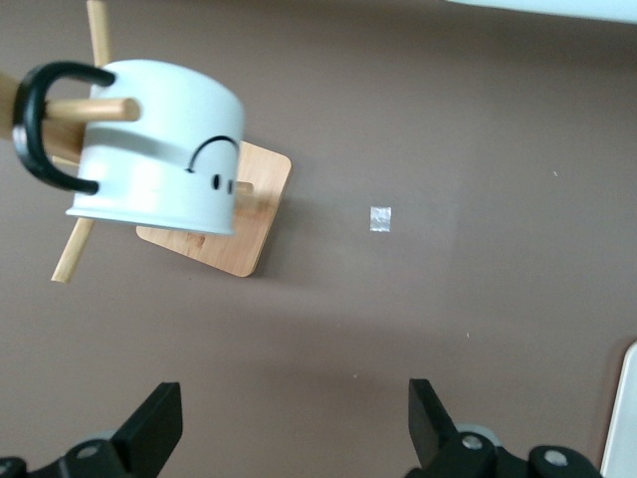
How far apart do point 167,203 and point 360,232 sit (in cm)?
30.1

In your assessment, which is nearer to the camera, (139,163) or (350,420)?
(139,163)

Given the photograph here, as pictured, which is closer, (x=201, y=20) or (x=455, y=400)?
(x=455, y=400)

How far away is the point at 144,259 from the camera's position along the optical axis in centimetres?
49.4

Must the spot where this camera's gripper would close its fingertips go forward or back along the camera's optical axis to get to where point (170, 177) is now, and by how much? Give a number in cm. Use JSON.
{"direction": "forward", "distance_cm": 3.9}

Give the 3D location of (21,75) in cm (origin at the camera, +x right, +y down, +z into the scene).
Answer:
(-40.4, -22.6, 51.6)

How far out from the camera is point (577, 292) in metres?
0.452

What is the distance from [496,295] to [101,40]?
1.494ft

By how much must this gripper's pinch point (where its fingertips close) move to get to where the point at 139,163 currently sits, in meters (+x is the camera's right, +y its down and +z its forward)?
(-0.083, -0.103, 0.034)

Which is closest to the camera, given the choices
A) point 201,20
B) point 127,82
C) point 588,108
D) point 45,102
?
point 45,102

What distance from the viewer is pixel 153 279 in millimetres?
493

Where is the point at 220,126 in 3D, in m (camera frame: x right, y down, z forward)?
(-0.058, -0.067, 0.222)

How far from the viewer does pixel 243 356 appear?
0.480 metres

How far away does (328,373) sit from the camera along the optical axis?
47.1 cm

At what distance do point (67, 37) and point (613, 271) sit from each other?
0.754 meters

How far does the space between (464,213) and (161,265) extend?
1.258 ft

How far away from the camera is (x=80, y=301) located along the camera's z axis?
49.9 cm

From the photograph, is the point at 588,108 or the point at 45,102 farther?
the point at 588,108

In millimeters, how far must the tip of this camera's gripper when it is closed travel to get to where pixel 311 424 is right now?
346

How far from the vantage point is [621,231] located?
0.451 m

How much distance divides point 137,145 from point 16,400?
0.501 m

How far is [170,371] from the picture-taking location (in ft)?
1.597

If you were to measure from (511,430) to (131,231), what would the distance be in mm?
528

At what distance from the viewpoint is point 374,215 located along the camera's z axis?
0.473 meters

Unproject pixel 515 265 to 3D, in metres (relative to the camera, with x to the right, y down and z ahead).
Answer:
(0.231, 0.026, 0.459)

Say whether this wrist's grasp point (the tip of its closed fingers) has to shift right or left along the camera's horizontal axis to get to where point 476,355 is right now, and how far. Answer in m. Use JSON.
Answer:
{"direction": "right", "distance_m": 0.195}

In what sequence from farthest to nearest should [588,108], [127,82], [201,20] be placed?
[201,20], [588,108], [127,82]
